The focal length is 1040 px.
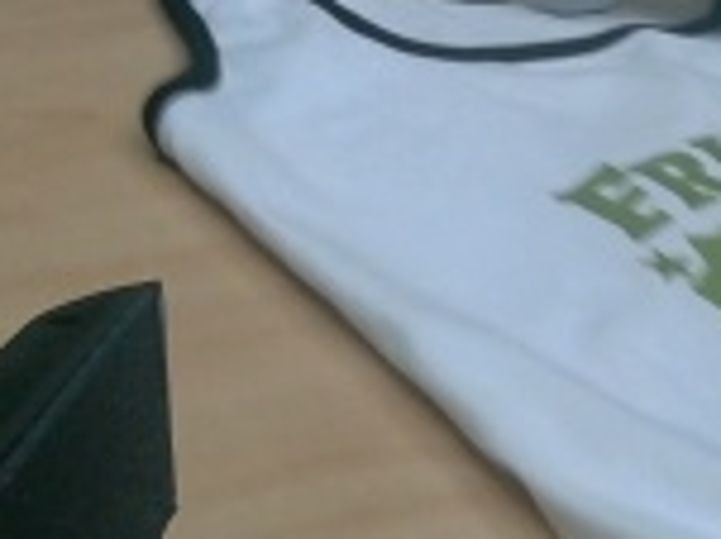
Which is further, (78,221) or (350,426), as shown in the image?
(78,221)

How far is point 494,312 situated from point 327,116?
9.7 cm

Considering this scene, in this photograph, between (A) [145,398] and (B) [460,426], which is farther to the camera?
(B) [460,426]

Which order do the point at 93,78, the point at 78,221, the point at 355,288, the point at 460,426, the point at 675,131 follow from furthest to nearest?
1. the point at 93,78
2. the point at 675,131
3. the point at 78,221
4. the point at 355,288
5. the point at 460,426

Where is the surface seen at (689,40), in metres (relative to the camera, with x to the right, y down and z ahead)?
(0.113, -0.078, 0.347)

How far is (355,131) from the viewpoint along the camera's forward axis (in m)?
0.286

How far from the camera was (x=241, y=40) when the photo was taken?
1.077 feet

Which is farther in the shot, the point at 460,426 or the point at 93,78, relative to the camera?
the point at 93,78

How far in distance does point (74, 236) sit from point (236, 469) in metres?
0.084

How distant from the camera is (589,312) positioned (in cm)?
22.0

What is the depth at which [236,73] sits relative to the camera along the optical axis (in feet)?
1.008

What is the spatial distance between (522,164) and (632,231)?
1.54 inches

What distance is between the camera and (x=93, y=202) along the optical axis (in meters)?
0.256

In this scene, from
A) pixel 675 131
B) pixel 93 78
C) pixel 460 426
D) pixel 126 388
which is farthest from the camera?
pixel 93 78

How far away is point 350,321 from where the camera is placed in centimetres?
21.5

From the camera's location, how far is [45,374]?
0.082 metres

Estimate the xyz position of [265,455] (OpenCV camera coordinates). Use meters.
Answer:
(-0.017, 0.034, 0.188)

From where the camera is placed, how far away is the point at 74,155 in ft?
0.900

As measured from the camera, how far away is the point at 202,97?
284 mm

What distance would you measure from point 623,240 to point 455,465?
8.3cm

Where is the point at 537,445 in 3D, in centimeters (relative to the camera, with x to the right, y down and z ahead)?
(3.1, 3.1, 18.0)

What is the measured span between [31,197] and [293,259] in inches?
2.85

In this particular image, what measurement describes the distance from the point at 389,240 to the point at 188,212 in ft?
0.165
